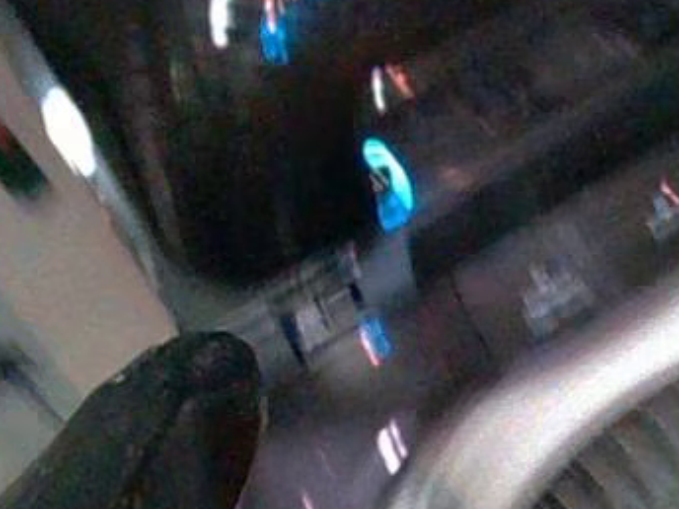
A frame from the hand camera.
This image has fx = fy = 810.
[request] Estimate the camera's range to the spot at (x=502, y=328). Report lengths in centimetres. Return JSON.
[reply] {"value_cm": 43.8}
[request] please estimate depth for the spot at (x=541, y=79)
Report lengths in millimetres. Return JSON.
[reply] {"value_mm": 416}
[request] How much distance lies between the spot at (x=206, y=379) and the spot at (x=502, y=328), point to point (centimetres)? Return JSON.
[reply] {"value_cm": 36.9}
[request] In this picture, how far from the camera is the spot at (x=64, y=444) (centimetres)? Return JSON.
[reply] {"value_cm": 7.5}
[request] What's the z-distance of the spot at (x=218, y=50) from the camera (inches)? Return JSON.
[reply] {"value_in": 15.6}
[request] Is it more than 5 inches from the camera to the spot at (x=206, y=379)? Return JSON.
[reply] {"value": false}
